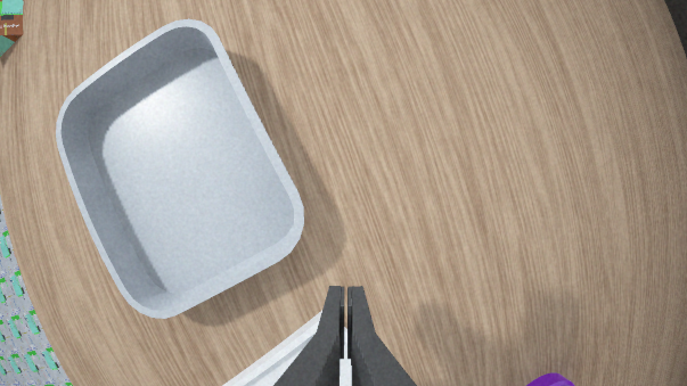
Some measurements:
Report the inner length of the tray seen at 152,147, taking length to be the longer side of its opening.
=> 5.2 inches
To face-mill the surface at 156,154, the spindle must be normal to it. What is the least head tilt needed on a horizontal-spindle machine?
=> 90 degrees
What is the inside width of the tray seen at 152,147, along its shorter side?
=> 4.2 inches
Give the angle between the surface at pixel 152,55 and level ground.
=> 90 degrees
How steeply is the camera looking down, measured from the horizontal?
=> 82 degrees
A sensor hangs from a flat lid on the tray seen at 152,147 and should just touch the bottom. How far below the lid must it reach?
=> 1.2 inches
